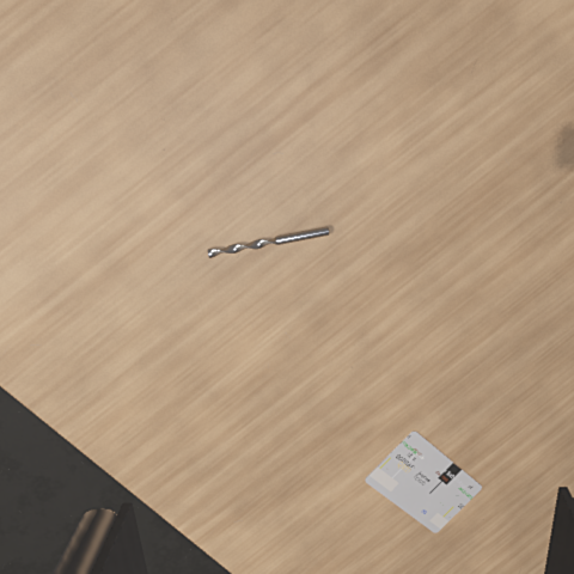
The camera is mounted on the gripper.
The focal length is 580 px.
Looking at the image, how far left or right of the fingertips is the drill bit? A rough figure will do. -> 4 centimeters left
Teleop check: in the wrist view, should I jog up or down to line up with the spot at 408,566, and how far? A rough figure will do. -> 32 centimeters down
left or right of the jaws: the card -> right
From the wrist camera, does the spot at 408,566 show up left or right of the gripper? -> right
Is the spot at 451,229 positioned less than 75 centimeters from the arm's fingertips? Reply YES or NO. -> YES
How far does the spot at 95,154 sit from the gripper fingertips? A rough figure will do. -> 30 centimeters
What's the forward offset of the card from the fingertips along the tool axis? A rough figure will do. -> 28 centimeters
